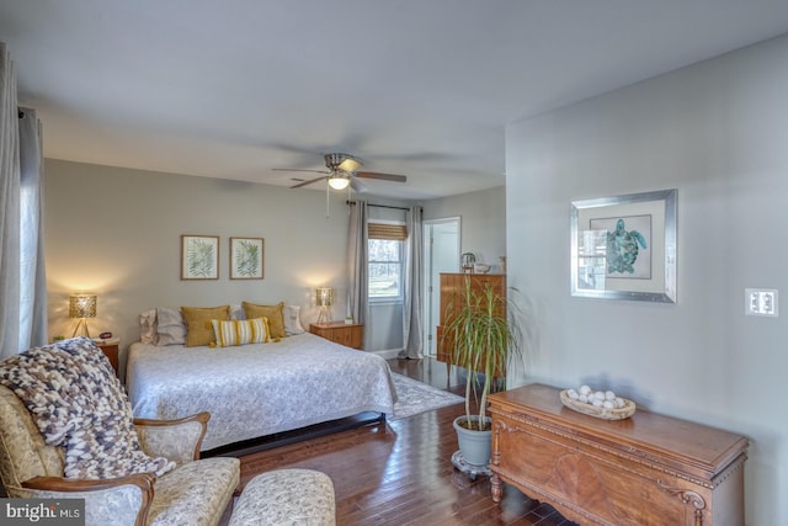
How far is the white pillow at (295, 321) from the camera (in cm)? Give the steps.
Opposite edges: (289, 304), (295, 334)
Real span ≈ 38.8 cm
Span in the image = √((295 − 289)² + (334 − 304)²) = 31 px
Focal length ≈ 410 px
Depth = focal length × real span ÷ span in the image = 410 × 38.8 ÷ 31 = 513.2 cm
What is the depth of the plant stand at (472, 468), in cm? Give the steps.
Opposite edges: (451, 455), (491, 476)
Real span ≈ 30.4 cm
Span in the image = √((491 − 451)² + (476 − 455)²) = 45 px
Depth = focal length × real span ÷ span in the image = 410 × 30.4 ÷ 45 = 277.0 cm
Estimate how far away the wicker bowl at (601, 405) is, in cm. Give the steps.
Opposite edges: (561, 402), (636, 408)
Real span ≈ 39.6 cm
Span in the image = √((636 − 561)² + (408 − 402)²) = 75 px
Depth = focal length × real span ÷ span in the image = 410 × 39.6 ÷ 75 = 216.5 cm
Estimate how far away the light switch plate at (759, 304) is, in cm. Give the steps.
Opposite edges: (745, 302), (778, 302)
Real span ≈ 15.7 cm
Span in the image = 778 − 745 = 33 px
Depth = focal length × real span ÷ span in the image = 410 × 15.7 ÷ 33 = 195.1 cm
